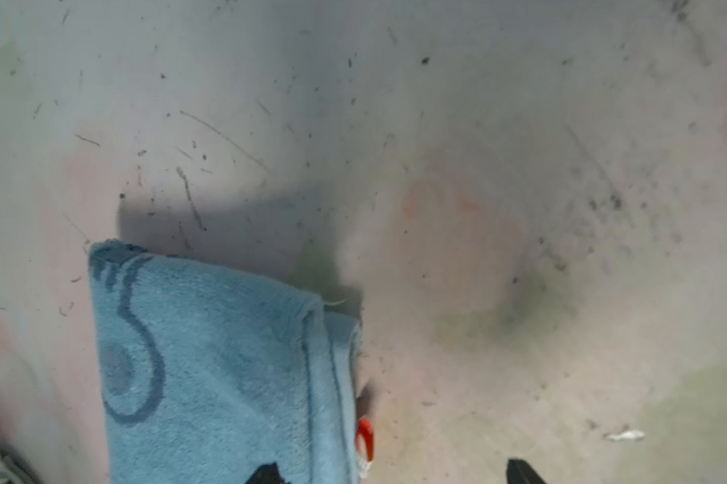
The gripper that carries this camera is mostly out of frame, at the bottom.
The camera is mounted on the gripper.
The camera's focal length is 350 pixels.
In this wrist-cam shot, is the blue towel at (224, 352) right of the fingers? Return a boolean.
false
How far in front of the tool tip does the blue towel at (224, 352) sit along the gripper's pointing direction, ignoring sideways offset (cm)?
4.6 cm
